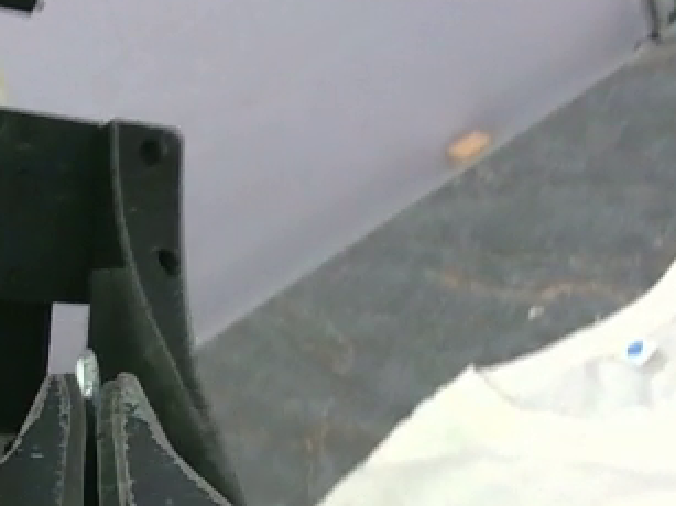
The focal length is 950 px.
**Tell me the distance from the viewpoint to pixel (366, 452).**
58.0 cm.

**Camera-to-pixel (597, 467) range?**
51.4 cm.

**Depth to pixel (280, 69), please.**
79.3 cm.

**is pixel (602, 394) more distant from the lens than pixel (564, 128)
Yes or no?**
No.

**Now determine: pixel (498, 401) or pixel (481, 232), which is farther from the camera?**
Pixel (481, 232).

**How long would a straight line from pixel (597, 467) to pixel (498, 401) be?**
7.2 cm.

